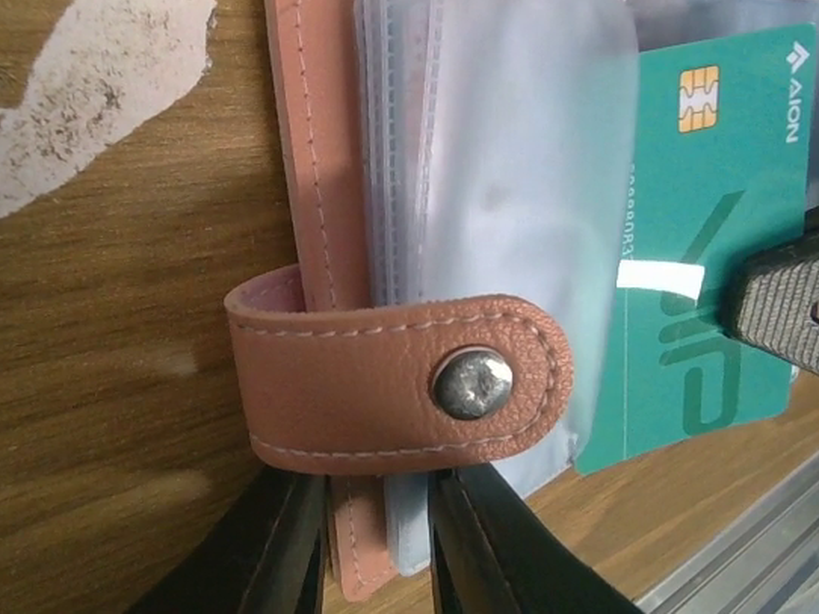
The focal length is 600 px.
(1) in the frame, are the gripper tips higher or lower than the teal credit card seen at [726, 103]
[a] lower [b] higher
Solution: [a] lower
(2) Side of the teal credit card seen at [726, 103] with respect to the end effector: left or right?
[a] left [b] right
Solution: [b] right
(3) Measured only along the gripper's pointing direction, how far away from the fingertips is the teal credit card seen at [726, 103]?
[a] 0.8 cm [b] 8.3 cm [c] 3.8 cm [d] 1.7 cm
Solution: [c] 3.8 cm
